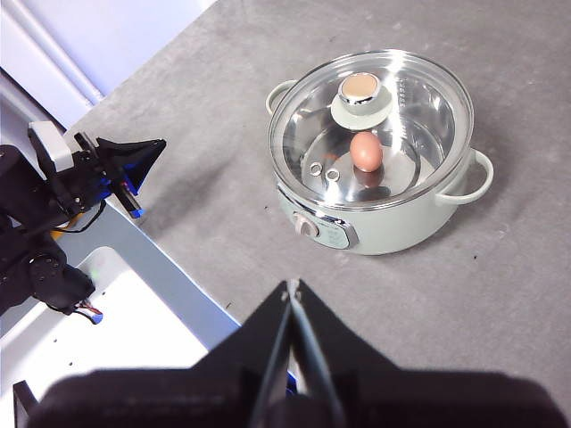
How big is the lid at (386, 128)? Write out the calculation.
Physical span ≈ 23.3 cm
Edge pixels: (270, 142), (471, 118)
Apparent span = sqrt((471 - 270)^2 + (142 - 118)^2) = 202 px
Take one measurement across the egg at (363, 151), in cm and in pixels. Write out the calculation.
Physical span ≈ 4.0 cm
Edge pixels: (350, 151), (382, 151)
Apparent span = 382 - 350 = 32 px
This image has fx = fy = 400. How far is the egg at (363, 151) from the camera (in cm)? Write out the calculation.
Depth = focal length * physical span / apparent span = 400 * 4.0 / 32 = 50.0 cm
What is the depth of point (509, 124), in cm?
58.2
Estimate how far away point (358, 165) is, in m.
0.512
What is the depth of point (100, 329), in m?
0.576
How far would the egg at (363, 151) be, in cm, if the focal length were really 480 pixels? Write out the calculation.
Depth = focal length * physical span / apparent span = 480 * 4.0 / 32 = 60.0 cm
